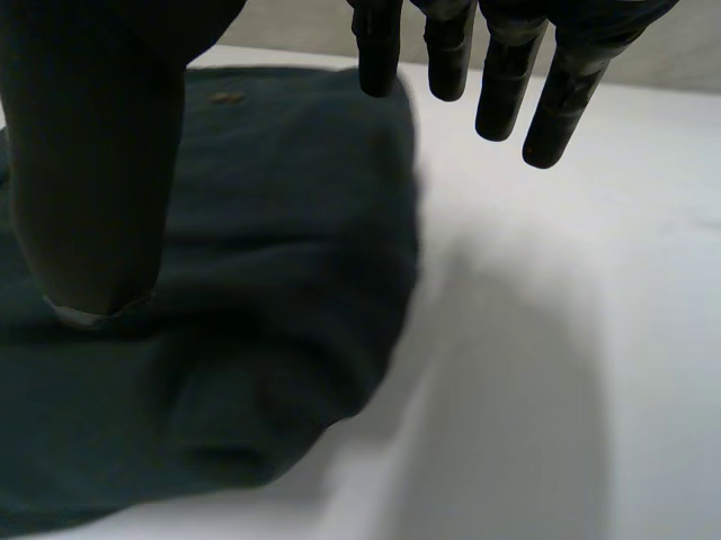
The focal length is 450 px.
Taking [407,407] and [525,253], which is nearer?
[407,407]

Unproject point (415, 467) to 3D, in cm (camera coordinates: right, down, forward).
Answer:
(1.9, 6.7, 14.7)

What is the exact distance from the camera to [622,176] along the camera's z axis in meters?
0.327

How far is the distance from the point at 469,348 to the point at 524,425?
0.040m

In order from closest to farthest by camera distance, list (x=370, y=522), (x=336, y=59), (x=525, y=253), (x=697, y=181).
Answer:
(x=370, y=522) < (x=525, y=253) < (x=697, y=181) < (x=336, y=59)

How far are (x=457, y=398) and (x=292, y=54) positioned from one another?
71.2 centimetres

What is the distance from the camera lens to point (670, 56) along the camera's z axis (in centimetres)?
53.5

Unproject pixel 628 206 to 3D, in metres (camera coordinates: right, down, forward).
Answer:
(0.178, -0.039, 0.288)

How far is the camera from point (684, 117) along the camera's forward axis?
1.488 feet

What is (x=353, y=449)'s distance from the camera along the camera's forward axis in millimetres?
153

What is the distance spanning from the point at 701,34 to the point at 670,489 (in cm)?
58.8

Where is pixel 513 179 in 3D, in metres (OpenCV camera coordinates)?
(0.114, -0.063, 0.323)

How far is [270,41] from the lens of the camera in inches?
29.93

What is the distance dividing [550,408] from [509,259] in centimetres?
9.7

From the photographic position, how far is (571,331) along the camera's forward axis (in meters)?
0.196

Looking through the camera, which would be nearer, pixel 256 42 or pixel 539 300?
pixel 539 300

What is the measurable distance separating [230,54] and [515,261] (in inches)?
26.98

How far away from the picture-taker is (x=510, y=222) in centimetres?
27.2

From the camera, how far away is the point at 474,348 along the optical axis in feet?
0.618

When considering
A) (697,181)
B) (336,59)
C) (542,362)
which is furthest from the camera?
(336,59)

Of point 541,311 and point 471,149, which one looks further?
point 471,149

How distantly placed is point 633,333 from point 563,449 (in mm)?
75

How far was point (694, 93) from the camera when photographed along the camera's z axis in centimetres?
53.9
